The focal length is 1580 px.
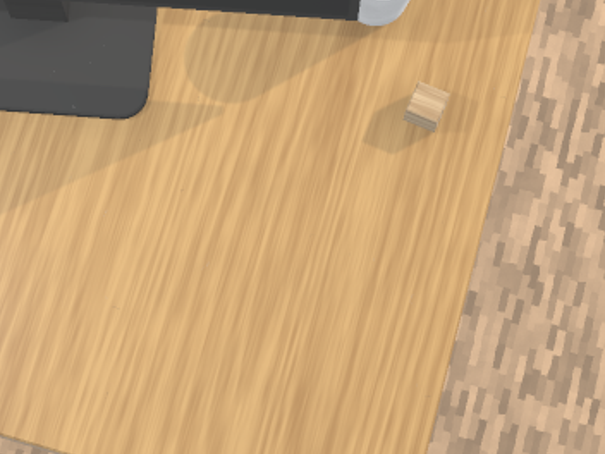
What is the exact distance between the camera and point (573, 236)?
2.22 meters

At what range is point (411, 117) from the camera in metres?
1.46

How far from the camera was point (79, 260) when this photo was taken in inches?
56.56

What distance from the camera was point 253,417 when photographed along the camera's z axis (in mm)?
1405

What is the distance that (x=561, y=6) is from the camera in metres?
2.31

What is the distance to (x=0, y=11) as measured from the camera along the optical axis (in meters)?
1.49
